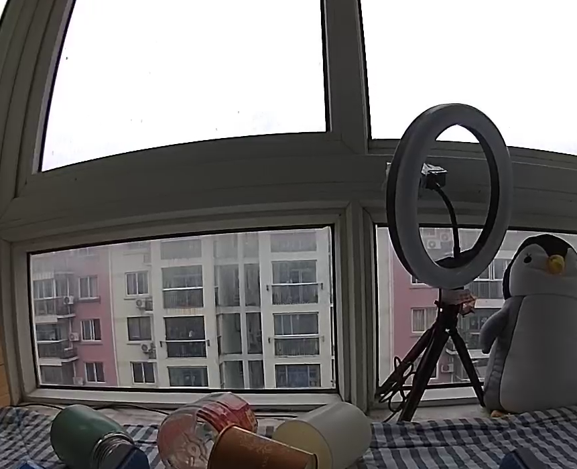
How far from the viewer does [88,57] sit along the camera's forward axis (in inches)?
30.77

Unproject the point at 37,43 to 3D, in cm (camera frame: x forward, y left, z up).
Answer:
(77.1, 58.4, 48.6)

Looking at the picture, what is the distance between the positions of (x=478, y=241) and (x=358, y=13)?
0.49 meters

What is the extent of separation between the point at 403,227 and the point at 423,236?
218 mm

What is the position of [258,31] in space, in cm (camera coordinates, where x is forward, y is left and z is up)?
(74.6, 6.4, 40.7)

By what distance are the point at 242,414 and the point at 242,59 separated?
24.62 inches

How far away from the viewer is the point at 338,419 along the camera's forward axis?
1.263ft

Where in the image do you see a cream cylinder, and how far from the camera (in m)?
(328, 446), 0.341 m

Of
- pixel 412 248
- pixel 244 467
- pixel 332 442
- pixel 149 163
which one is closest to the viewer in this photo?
pixel 244 467

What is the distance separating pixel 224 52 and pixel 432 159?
43.7 cm

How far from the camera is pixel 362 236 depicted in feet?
2.17

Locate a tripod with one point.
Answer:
(447, 240)

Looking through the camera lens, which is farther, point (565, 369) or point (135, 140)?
point (135, 140)

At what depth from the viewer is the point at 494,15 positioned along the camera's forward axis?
73.8 centimetres

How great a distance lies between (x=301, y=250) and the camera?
0.71m

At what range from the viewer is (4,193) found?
2.381 ft

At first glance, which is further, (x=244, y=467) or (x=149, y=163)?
(x=149, y=163)

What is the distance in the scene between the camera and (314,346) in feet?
2.28

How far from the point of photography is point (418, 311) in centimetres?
67.8
